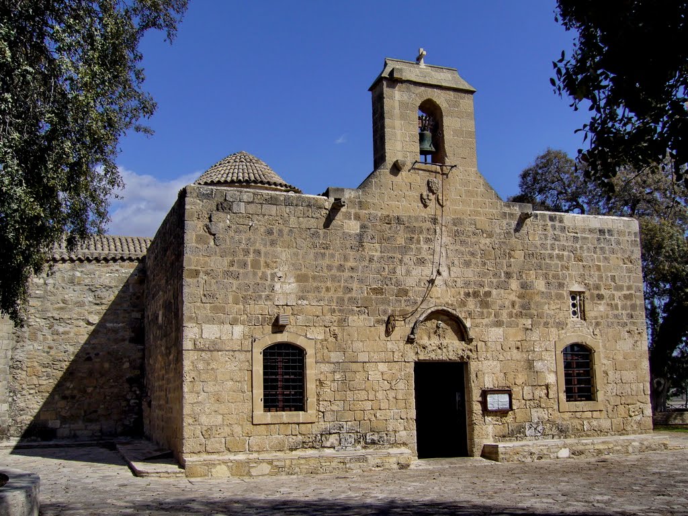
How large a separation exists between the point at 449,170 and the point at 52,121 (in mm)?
7670

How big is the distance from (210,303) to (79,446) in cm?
707

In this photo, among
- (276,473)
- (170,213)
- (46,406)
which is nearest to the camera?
(276,473)

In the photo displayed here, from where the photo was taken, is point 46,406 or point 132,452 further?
point 46,406

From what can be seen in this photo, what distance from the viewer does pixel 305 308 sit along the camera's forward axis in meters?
12.1

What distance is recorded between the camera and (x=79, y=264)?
17656 mm

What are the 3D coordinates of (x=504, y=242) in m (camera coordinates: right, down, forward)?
(3.24, -0.30, 13.73)

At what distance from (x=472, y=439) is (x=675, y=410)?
1414 cm

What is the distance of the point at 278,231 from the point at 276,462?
13.0ft

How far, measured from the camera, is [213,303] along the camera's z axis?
1159 centimetres

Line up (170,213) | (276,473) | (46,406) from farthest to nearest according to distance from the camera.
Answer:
(46,406) > (170,213) > (276,473)

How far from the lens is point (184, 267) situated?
37.7 ft

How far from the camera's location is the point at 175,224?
12.7 m

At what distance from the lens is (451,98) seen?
13.9 m

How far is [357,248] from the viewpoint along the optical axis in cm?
1270

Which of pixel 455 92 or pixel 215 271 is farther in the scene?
pixel 455 92

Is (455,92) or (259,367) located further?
(455,92)

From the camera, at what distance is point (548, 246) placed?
14.1 metres

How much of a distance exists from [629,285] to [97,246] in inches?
531

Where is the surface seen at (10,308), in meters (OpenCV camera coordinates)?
(-5.00, 0.75, 10.23)

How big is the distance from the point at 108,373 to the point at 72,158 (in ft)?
32.4

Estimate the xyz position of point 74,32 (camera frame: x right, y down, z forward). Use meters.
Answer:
(-3.42, -2.86, 8.64)

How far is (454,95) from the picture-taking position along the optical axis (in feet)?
45.7
